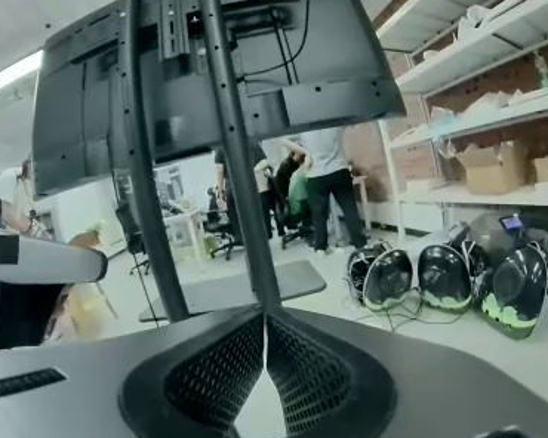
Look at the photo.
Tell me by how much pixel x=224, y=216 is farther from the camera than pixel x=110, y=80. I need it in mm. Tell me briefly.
2829 mm, approximately.
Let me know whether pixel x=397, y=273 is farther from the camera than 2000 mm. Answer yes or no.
No
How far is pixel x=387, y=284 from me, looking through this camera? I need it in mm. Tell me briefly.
It's about 1173 mm away.
